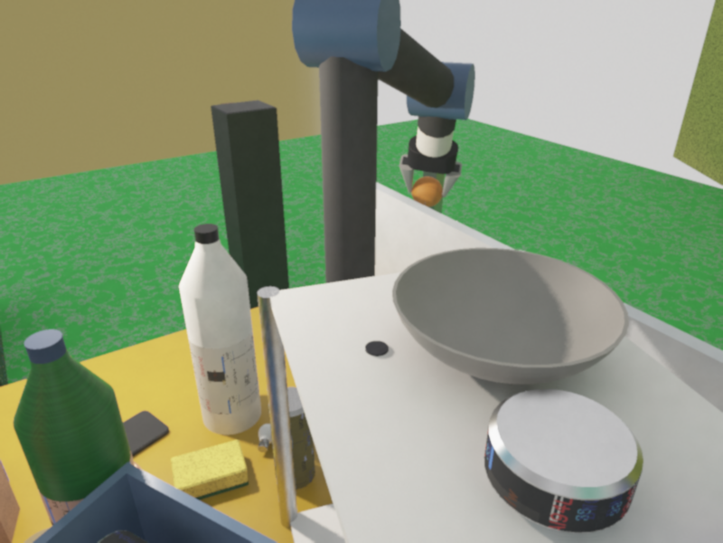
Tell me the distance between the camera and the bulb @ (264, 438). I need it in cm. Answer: 77.8 cm
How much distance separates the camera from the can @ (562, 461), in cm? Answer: 30.0 cm
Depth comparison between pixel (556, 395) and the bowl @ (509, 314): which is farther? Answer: the bowl @ (509, 314)
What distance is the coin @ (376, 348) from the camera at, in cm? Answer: 44.6 cm
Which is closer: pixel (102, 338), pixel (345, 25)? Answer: pixel (345, 25)
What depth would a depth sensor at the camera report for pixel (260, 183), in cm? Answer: 211.6 cm
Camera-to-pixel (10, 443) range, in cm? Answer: 79.5 cm
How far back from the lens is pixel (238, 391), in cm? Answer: 78.2 cm
